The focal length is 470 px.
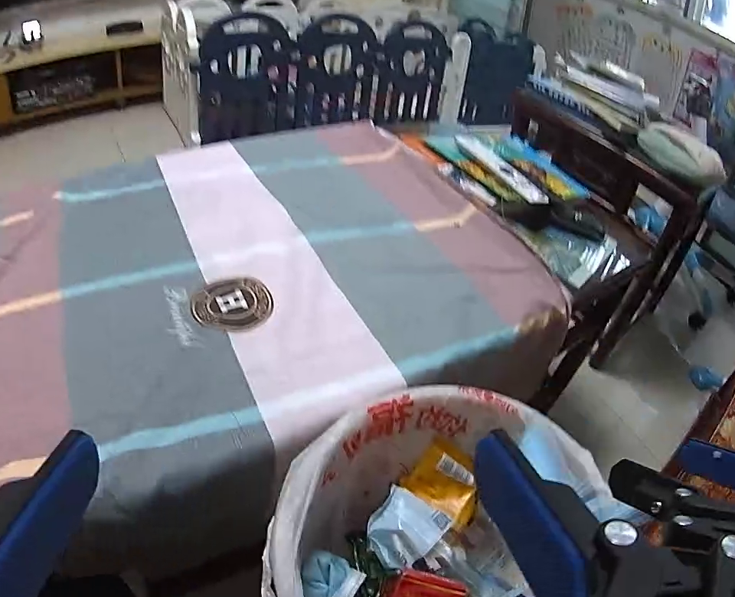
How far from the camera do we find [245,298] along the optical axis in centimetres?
46.1

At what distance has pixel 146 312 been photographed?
1.386 ft

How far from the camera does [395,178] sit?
72.2cm

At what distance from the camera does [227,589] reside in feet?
1.979

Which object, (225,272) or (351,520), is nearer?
(351,520)

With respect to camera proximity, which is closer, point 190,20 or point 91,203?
point 91,203

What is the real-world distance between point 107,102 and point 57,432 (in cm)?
241.8

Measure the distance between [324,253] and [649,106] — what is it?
0.910 metres

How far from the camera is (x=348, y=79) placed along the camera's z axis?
5.763ft

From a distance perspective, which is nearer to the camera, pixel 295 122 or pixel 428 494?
pixel 428 494

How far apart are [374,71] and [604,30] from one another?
95.91 inches

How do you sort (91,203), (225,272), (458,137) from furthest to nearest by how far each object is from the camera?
1. (458,137)
2. (91,203)
3. (225,272)

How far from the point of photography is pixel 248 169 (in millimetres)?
682

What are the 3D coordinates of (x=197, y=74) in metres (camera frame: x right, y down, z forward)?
(-0.569, -0.799, 1.449)

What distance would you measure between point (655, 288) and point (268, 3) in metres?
2.293

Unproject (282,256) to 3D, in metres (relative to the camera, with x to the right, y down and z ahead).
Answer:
(-0.095, -0.048, 0.523)

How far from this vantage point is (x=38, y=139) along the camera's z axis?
5.734ft

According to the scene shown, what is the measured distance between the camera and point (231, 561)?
62.8 centimetres

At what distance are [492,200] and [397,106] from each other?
4.779 ft

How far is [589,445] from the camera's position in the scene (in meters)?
0.967

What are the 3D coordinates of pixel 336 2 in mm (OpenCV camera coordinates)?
(-108, -1700, 2327)

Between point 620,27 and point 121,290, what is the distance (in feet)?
12.547

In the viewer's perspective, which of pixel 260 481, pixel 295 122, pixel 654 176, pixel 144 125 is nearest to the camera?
pixel 260 481
